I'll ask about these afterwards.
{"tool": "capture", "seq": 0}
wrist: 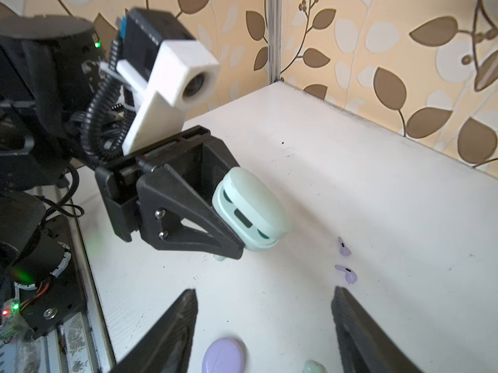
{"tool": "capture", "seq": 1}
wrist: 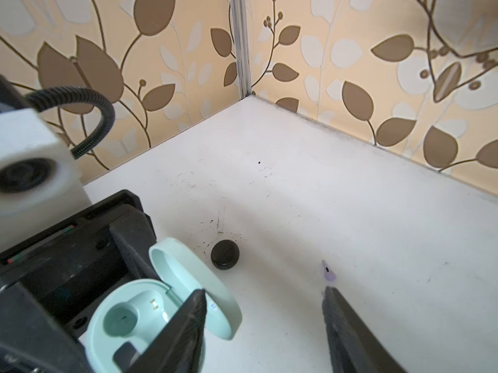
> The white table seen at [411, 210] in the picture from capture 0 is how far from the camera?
approx. 380 mm
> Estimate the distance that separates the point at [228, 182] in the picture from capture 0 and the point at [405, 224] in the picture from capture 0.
approx. 375 mm
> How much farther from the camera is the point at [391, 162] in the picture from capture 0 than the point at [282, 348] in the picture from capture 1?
174 mm
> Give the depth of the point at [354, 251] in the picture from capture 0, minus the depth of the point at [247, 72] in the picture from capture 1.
-441 mm
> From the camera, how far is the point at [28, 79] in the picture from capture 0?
approx. 159 mm
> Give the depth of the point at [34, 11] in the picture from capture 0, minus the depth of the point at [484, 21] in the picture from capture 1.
97 mm
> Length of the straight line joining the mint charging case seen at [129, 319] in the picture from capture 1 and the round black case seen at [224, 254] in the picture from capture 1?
approx. 255 mm
